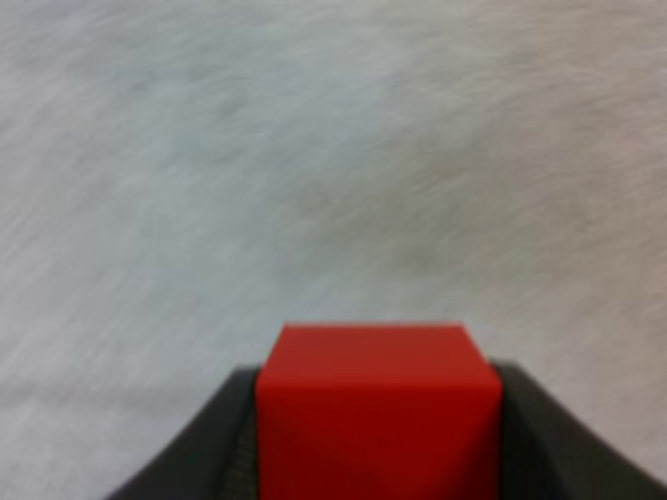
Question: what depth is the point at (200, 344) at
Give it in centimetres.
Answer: 26.5

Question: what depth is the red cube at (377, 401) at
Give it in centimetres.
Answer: 10.3

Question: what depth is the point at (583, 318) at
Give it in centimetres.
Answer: 27.2

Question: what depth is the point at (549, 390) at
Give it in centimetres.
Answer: 27.5

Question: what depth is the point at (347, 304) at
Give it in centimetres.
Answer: 26.6

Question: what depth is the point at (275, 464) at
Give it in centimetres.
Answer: 10.6

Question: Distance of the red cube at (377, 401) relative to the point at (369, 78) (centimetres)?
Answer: 18.0

